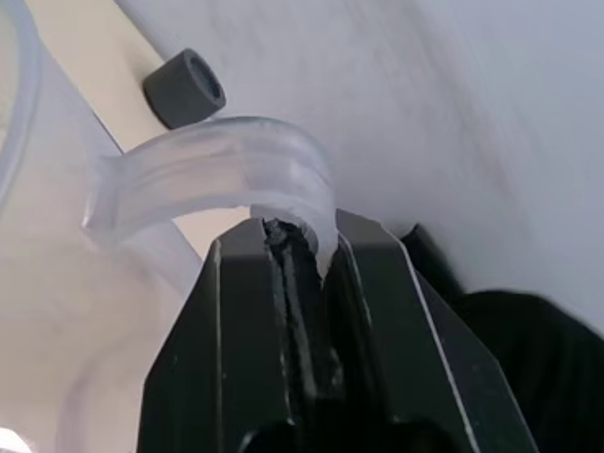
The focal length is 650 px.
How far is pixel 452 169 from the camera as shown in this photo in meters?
0.855

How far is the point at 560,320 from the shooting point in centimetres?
86.8

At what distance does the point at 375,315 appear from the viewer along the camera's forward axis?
65 millimetres

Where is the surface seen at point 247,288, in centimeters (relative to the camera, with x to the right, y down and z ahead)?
(-0.6, 0.6, 6.7)

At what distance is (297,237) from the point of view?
78 mm

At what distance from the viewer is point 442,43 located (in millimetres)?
749

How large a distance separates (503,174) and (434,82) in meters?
0.161

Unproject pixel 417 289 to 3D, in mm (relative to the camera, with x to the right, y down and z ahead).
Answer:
(12, 7, 69)

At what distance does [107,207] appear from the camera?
0.090 metres

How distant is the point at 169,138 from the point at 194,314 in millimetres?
30

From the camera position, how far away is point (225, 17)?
0.717 m

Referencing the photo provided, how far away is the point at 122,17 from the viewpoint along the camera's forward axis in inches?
27.51

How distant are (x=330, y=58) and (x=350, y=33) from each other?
3.5 cm

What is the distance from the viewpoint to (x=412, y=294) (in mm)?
68

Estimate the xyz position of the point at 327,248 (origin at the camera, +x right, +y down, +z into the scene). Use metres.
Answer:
(0.003, 0.003, 0.076)
